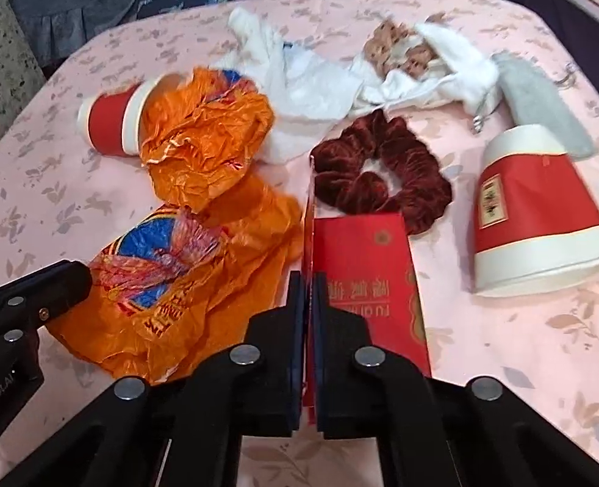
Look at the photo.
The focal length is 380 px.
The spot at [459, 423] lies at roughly 6.9 cm from the camera.
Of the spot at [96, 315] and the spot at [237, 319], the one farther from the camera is the spot at [237, 319].
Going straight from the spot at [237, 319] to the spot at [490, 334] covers 12.8 cm.
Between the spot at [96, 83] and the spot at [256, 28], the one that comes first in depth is the spot at [256, 28].
